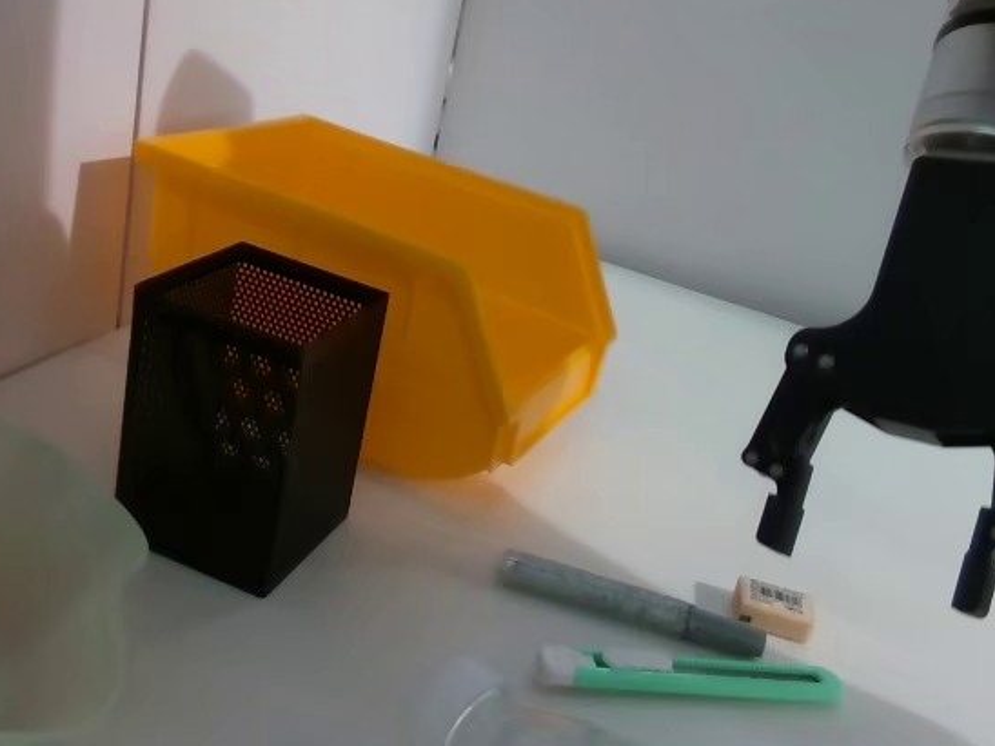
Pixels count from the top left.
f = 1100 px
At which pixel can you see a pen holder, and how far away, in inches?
[251, 422], 15.9 in
